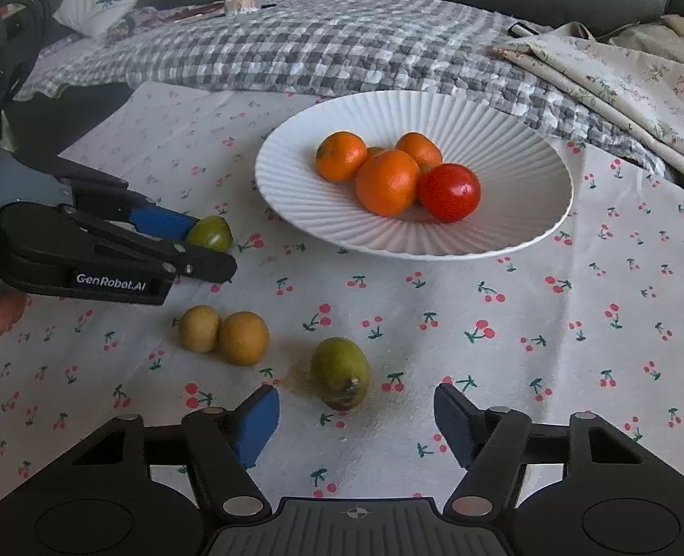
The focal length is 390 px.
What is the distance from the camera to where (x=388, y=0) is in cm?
62.9

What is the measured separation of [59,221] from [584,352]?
0.267 m

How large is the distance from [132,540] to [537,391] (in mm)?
182

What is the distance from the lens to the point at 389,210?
23.8cm

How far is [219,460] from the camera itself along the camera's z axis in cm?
6.9

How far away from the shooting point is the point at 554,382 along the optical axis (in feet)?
0.565

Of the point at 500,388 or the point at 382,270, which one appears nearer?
the point at 500,388

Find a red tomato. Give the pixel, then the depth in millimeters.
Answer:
(450, 193), 220 millimeters

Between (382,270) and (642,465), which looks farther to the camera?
(382,270)

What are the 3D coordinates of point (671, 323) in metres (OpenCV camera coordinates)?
(0.207, 0.026, 0.181)

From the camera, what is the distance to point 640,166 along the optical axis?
0.262 metres

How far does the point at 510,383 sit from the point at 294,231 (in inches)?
6.43

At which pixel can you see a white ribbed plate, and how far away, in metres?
(526, 208), 0.222 metres

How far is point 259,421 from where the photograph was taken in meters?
0.102

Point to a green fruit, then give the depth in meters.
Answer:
[211,233], 0.232 meters

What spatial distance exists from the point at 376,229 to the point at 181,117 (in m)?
0.329

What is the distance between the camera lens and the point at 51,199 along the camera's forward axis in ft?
0.506

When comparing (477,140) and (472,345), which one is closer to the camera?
(472,345)

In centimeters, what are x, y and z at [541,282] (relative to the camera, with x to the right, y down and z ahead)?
(12.2, 0.2, 21.7)

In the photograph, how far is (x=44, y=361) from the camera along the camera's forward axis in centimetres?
20.0
